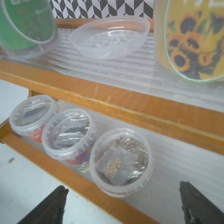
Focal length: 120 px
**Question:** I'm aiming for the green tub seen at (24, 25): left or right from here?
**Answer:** Looks like left.

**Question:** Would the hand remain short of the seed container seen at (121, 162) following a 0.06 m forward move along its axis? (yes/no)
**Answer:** No.

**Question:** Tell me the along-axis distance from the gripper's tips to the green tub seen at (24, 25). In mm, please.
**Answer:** Something like 78 mm.

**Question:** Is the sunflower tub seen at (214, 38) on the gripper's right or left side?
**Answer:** Hmm, right.

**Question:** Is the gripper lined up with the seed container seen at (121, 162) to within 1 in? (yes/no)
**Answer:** Yes.

